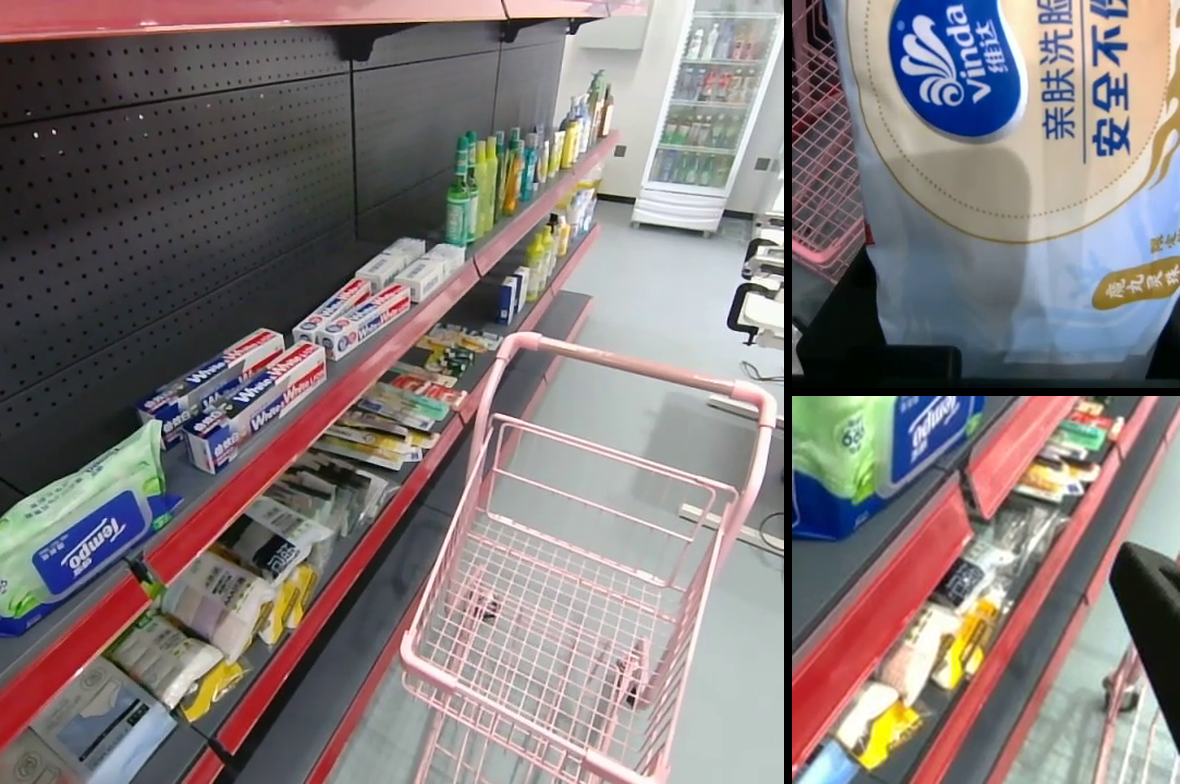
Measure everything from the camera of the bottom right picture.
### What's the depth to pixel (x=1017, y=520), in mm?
It's roughly 988 mm from the lens.

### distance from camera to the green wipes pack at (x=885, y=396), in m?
Somewhere near 0.317 m.

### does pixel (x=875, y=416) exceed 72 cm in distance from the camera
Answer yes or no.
no

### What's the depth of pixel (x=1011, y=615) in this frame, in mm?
I'd estimate 912 mm.

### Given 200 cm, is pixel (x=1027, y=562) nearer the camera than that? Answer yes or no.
yes

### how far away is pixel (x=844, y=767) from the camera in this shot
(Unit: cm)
About 68.6 cm from the camera.

